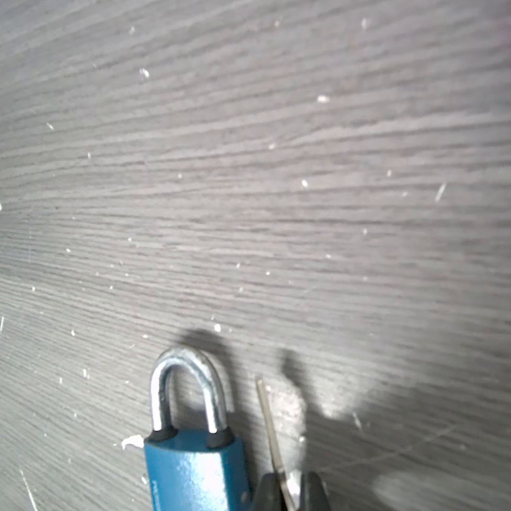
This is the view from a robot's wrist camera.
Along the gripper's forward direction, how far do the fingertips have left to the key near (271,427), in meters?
Roughly 0.013 meters.
